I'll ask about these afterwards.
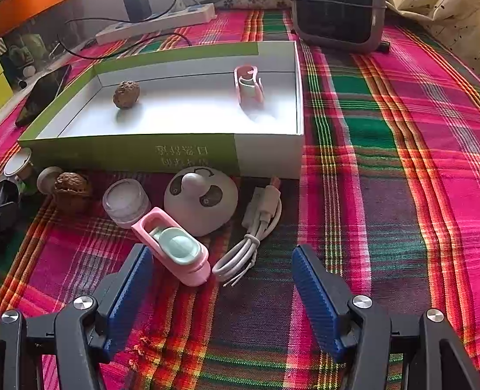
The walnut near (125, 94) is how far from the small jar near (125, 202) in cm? I'd say 13.6 cm.
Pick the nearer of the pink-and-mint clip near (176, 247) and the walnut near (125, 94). The pink-and-mint clip is closest.
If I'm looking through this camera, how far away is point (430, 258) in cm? It's roughly 11.9 cm from the lens.
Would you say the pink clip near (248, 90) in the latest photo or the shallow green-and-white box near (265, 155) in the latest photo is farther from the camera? Probably the pink clip.
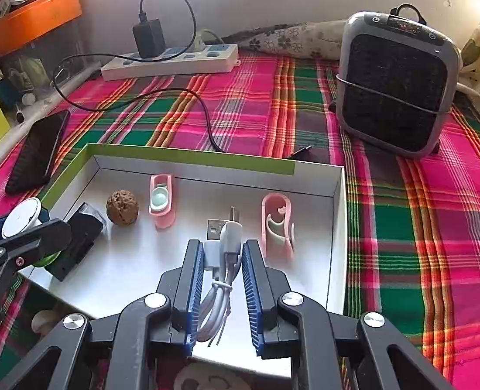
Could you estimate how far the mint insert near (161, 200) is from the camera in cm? Approximately 19.7 cm.
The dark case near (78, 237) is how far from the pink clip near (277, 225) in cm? Close to 15.3 cm.
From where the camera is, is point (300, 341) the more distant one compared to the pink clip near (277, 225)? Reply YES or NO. NO
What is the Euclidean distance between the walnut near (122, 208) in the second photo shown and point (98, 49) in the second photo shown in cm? Approximately 54.9 cm.
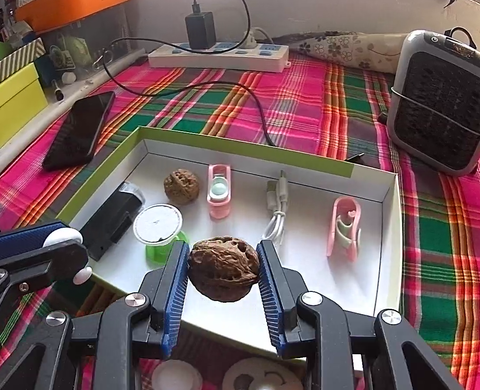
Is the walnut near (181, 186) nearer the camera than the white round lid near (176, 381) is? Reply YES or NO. NO
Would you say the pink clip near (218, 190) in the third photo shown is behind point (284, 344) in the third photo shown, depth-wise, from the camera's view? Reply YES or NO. YES
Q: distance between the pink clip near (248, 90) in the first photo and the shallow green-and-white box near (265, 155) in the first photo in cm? That's roughly 9.0 cm.
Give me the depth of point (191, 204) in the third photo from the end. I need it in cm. 14.1 cm or so.
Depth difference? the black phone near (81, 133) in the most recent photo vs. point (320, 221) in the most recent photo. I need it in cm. Approximately 9.3 cm.
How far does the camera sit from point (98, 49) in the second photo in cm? I'd estimate 51.9 cm.
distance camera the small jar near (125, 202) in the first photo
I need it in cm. Roughly 14.5 cm from the viewpoint.
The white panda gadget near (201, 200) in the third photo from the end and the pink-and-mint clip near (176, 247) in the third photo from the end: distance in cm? roughly 3.2 cm
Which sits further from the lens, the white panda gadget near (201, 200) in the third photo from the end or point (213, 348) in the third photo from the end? the white panda gadget near (201, 200) in the third photo from the end
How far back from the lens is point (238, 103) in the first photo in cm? Estimated at 22.0 cm.
